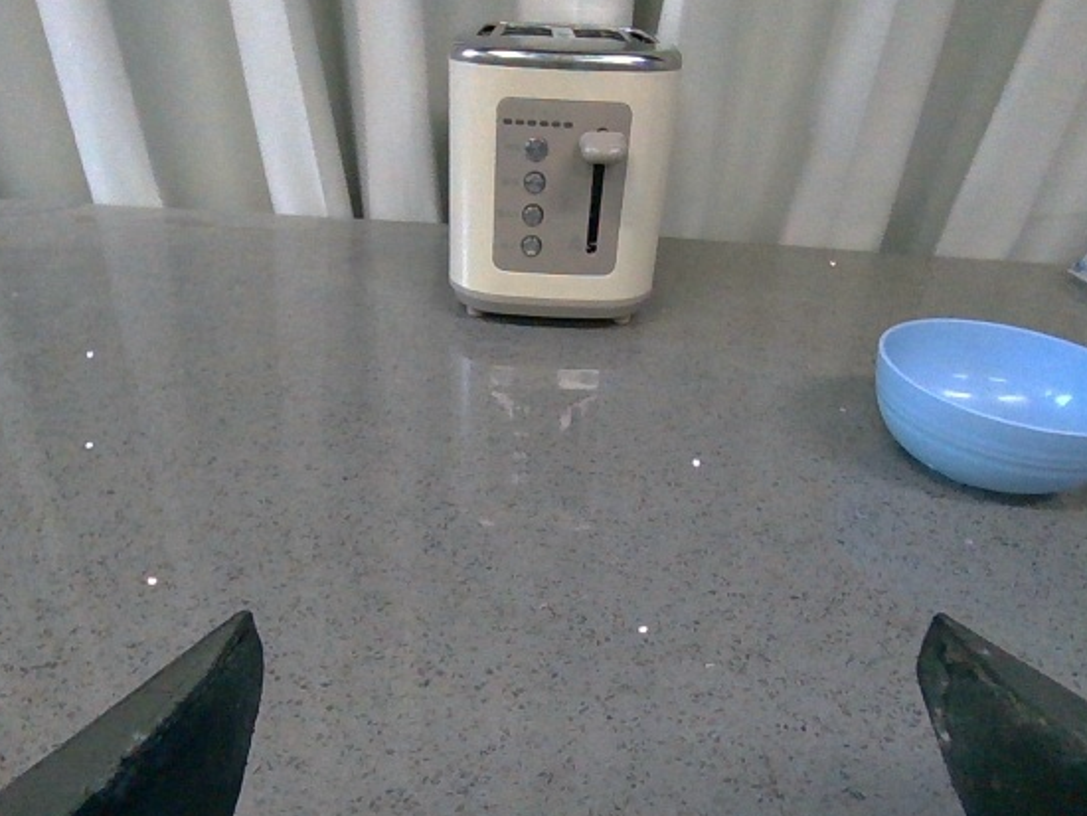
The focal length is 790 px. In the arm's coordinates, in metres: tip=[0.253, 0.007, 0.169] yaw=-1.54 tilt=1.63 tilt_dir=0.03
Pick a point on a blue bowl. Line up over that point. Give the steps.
Blue bowl: pixel (999, 439)
Where the gripper would land: below the image
Gap right in the image ≈ 0.221 m
Gap up in the image ≈ 0.250 m
Image right, in the arm's axes = (cos(yaw), sin(yaw)) = (cos(-1.54), sin(-1.54)) = (0.031, -1.000)
Image up, in the arm's axes = (-sin(yaw), cos(yaw)) = (1.000, 0.031)
Move = gap right × image right + gap up × image up = 0.221 × (0.031, -1.000) + 0.250 × (1.000, 0.031) = (0.257, -0.213) m
New position = tip + move = (0.253, 0.007) + (0.257, -0.213) = (0.510, -0.206) m
Distance to move = √(0.257² + (-0.213)²) = 0.334 m
Already lined up (within 0.02 m)? 0.334 ≥ 0.02, so no
